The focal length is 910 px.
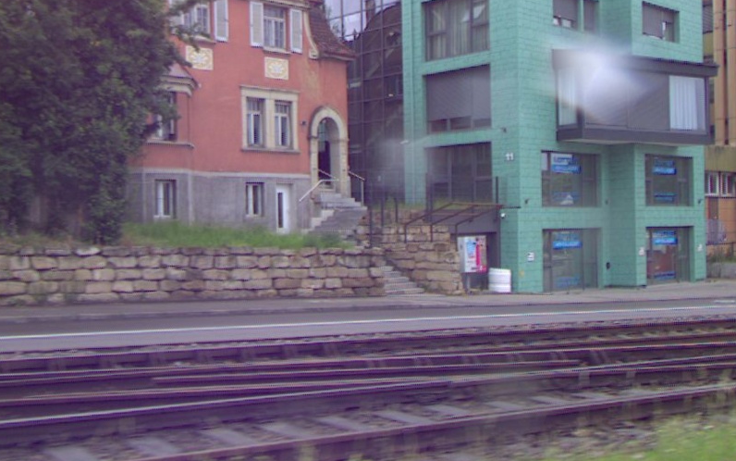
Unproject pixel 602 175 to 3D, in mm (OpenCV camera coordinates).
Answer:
(9647, -2224, 40029)

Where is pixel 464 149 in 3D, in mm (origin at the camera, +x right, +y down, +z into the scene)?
(4387, -3602, 43451)

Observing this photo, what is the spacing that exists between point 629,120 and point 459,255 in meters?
14.0

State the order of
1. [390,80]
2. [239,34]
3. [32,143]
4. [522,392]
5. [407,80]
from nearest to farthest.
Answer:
1. [522,392]
2. [32,143]
3. [239,34]
4. [407,80]
5. [390,80]

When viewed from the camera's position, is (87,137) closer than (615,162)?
Yes

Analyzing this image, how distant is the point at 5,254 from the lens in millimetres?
19197

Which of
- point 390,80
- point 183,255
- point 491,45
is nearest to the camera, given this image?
point 183,255

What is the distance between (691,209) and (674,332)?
31405 mm

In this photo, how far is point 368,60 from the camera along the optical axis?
153ft

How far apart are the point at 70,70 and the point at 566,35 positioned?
23.3 metres

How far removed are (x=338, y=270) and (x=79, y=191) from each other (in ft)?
24.0

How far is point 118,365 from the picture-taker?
9867 mm

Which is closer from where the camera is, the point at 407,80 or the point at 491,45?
the point at 491,45

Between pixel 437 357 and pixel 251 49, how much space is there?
22.5 m

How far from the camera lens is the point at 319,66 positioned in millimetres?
33690

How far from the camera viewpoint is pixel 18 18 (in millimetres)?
20021

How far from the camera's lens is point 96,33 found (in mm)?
21441

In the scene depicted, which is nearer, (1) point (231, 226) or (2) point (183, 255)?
(2) point (183, 255)

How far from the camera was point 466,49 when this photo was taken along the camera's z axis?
36.5 metres

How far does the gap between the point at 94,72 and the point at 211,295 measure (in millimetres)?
5977

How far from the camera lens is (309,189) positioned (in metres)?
33.1

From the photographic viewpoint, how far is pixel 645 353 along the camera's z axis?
40.2 feet

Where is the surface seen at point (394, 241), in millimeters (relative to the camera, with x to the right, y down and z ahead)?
(751, 324, 28601)
